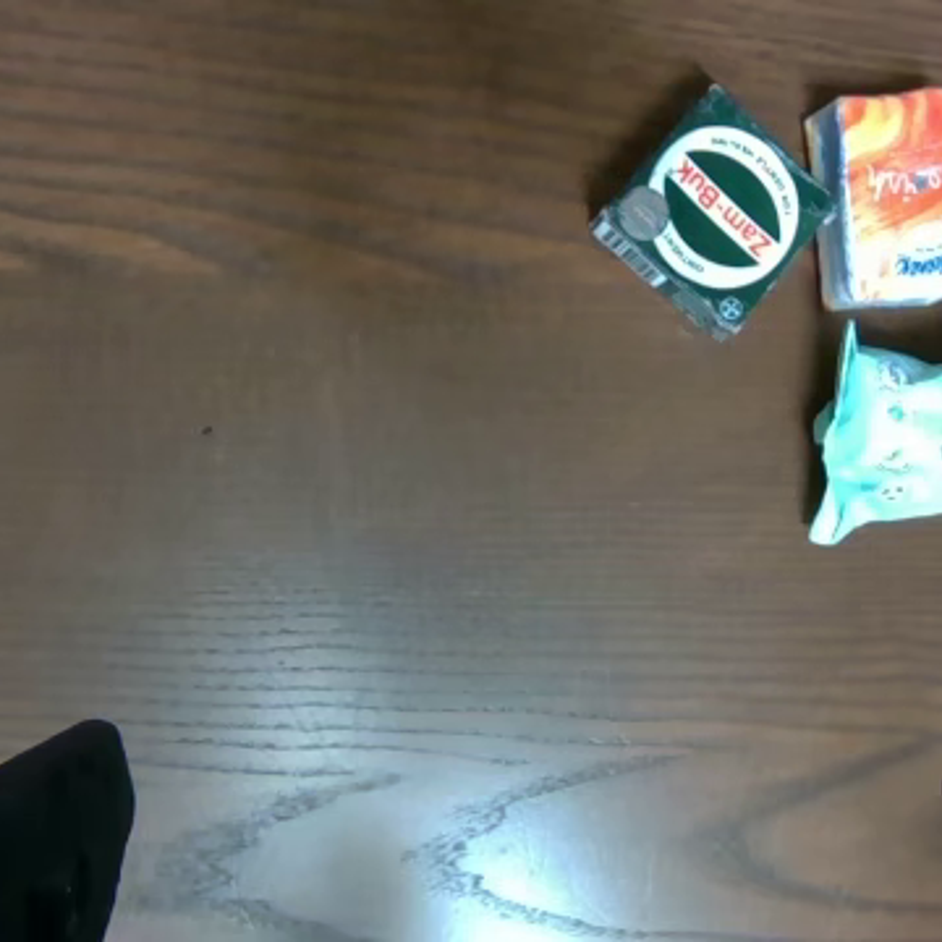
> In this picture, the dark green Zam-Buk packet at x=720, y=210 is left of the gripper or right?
Right.
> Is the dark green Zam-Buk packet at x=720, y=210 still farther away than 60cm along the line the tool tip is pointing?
No.
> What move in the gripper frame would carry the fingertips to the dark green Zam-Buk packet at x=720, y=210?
Right: 6.6cm, then up: 2.4cm, then forward: 23.7cm.
